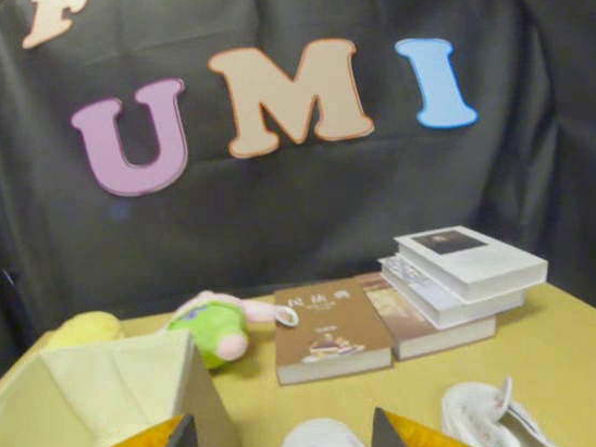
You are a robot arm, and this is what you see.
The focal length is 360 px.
Please report the distance between the lens and point x=227, y=38.
74.7 centimetres
Point x=506, y=164 is how far from the camera?
83.6 centimetres
What distance separates point x=258, y=406 from the camera?
39.1 centimetres
How far off is point x=437, y=152 from whoever took this picture?
83.4 centimetres
Which one is deeper in the image, point x=388, y=154 or point x=529, y=327?
Point x=388, y=154
